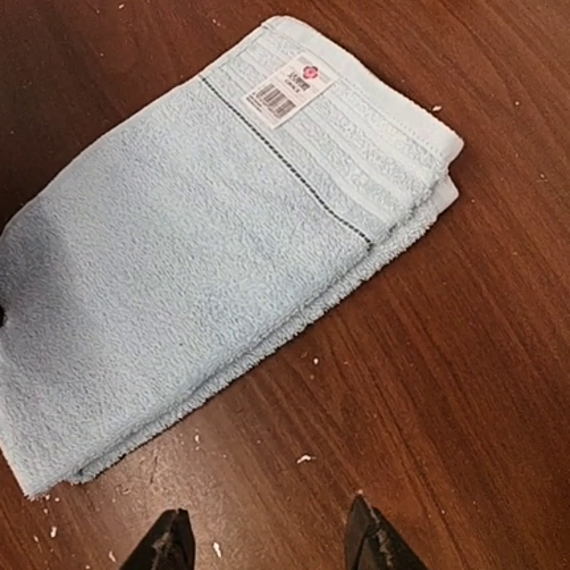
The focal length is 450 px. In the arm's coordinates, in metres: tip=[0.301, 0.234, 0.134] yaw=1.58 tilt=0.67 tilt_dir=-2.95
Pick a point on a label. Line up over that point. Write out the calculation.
Label: pixel (304, 78)
Where the gripper would land: (305, 460)
Offset right in the picture ≈ 0.010 m
Offset up in the picture ≈ 0.206 m
Picture right, in the arm's axes = (cos(yaw), sin(yaw)) = (cos(1.58), sin(1.58)) = (-0.009, 1.000)
Picture up, in the arm's axes = (-sin(yaw), cos(yaw)) = (-1.000, -0.009)
Move = offset right * picture right + offset up * picture up = 0.010 * (-0.009, 1.000) + 0.206 * (-1.000, -0.009) = (-0.206, 0.008) m
New position = tip + move = (0.301, 0.234) + (-0.206, 0.008) = (0.095, 0.242) m
Distance to move = sqrt((-0.206)^2 + 0.008^2) = 0.206 m
Lined up before moving (within 0.02 m)? 0.206 >= 0.02, so no
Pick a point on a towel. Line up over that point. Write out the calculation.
Towel: pixel (225, 214)
Where the gripper would land: (305, 460)
Offset right in the picture ≈ -0.037 m
Offset up in the picture ≈ 0.125 m
Picture right, in the arm's axes = (cos(yaw), sin(yaw)) = (cos(1.58), sin(1.58)) = (-0.009, 1.000)
Picture up, in the arm's axes = (-sin(yaw), cos(yaw)) = (-1.000, -0.009)
Move = offset right * picture right + offset up * picture up = -0.037 * (-0.009, 1.000) + 0.125 * (-1.000, -0.009) = (-0.125, -0.038) m
New position = tip + move = (0.301, 0.234) + (-0.125, -0.038) = (0.176, 0.196) m
Distance to move = sqrt((-0.125)^2 + (-0.038)^2) = 0.131 m
Lined up before moving (within 0.02 m)? 0.131 >= 0.02, so no
